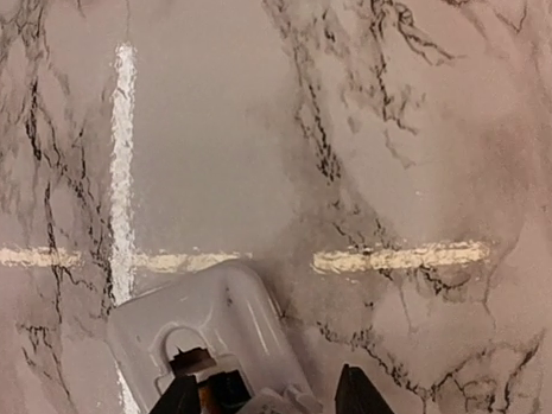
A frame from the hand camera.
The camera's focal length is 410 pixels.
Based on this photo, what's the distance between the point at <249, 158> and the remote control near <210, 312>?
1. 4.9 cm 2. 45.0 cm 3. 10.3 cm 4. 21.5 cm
1
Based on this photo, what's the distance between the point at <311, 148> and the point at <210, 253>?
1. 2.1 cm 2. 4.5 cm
2
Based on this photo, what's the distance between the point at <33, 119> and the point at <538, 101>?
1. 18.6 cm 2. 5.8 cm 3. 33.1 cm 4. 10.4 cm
1
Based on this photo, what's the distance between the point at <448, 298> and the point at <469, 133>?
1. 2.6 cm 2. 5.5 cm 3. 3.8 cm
2
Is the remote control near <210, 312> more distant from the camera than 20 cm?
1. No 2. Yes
1
